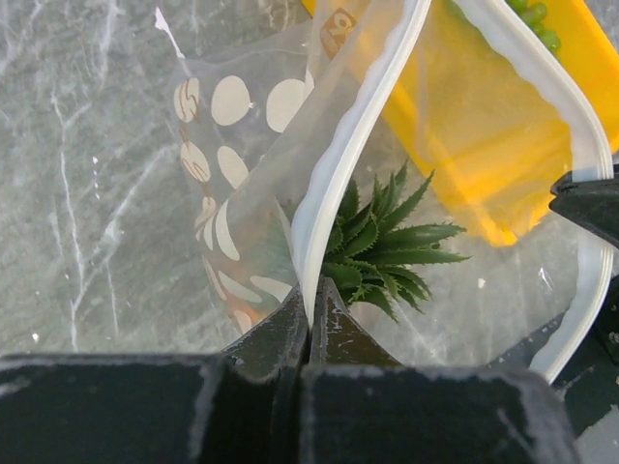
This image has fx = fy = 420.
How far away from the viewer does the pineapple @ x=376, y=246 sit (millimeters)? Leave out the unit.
197

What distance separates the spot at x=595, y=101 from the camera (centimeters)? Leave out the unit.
43.6

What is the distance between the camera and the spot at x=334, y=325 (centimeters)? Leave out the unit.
9.6

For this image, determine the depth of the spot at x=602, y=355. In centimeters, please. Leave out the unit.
42.5

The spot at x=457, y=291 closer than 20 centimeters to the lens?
No.

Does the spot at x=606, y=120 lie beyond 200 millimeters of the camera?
Yes.

